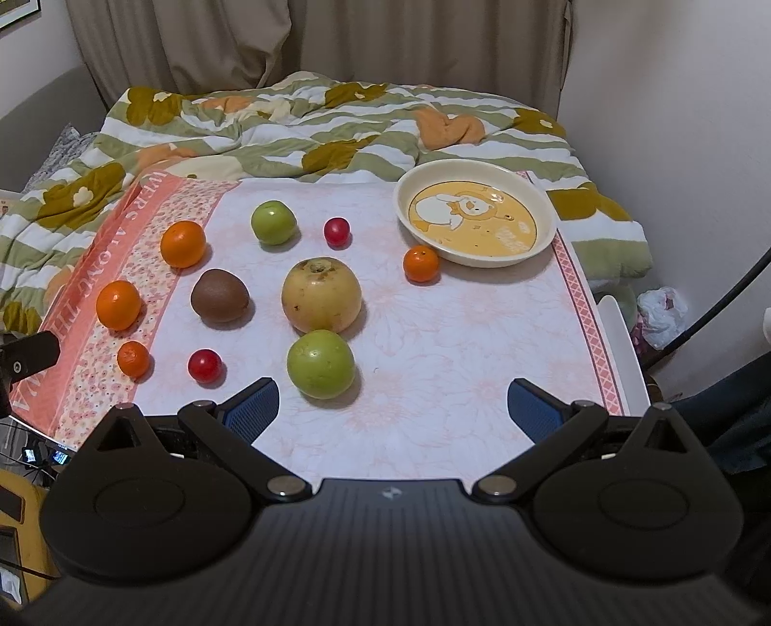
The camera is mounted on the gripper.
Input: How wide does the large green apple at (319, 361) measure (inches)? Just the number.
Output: 2.0
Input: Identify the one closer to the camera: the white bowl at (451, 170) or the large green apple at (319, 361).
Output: large green apple
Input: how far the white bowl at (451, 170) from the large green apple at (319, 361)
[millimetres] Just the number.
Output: 338
